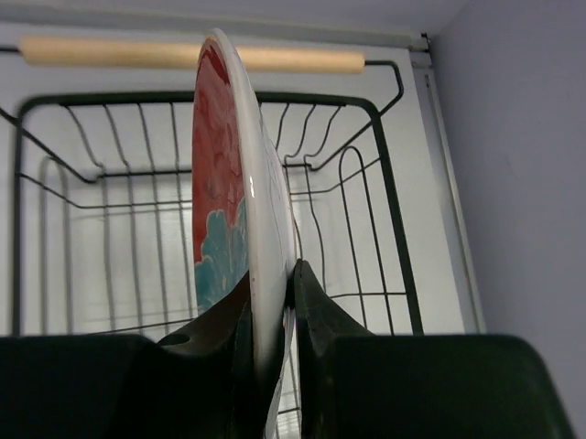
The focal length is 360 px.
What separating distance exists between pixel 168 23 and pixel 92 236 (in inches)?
11.55

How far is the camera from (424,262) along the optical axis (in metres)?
0.51

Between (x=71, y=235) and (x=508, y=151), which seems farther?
(x=508, y=151)

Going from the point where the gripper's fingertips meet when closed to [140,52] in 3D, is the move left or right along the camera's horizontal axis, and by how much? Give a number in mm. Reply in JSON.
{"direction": "left", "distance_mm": 104}

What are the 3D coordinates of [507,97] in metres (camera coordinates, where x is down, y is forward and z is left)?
(-0.166, 0.475, -0.283)

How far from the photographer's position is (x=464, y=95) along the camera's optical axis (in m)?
0.54

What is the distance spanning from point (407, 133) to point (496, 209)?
0.545 feet

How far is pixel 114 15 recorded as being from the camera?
0.45m

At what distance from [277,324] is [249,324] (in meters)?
0.02

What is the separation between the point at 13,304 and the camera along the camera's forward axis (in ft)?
0.82

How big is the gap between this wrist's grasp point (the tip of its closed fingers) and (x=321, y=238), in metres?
0.32

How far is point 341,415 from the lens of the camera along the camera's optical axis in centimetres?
3.2

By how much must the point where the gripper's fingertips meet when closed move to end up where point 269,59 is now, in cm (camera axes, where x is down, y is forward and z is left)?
(-14.7, 13.4, 1.5)

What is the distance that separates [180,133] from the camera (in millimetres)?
444

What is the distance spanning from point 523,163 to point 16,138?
0.54 meters

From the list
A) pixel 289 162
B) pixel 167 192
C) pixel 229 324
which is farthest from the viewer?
pixel 289 162

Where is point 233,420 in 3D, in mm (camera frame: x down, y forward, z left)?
(37, 67, 11)

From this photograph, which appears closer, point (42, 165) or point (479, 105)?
point (42, 165)

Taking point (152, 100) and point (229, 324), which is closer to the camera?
point (229, 324)

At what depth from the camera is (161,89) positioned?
44.9 centimetres

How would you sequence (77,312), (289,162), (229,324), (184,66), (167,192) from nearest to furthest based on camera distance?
1. (229,324)
2. (184,66)
3. (77,312)
4. (167,192)
5. (289,162)

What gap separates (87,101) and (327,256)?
31.2 cm

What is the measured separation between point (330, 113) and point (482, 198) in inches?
10.06

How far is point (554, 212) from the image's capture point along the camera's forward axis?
429 millimetres

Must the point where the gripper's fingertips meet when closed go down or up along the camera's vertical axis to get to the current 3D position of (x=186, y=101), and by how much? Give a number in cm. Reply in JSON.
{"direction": "up", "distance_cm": 11.8}

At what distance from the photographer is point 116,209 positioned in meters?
0.41

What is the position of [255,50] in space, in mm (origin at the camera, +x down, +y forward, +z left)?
(-133, 280, 30)
